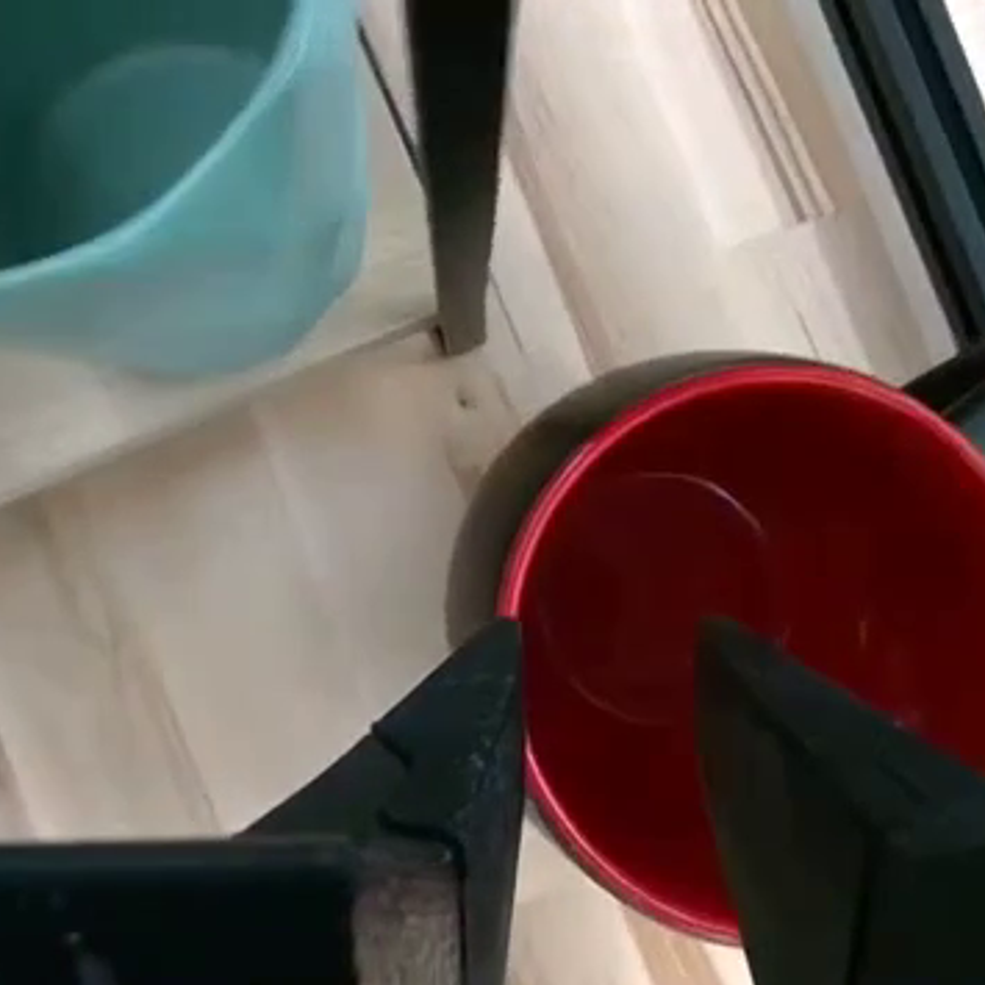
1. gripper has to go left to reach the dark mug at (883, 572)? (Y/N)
N
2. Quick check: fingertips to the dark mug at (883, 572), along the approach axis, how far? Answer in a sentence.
Measured along the approach axis, the fingertips are short of the dark mug at (883, 572) by 52 mm.
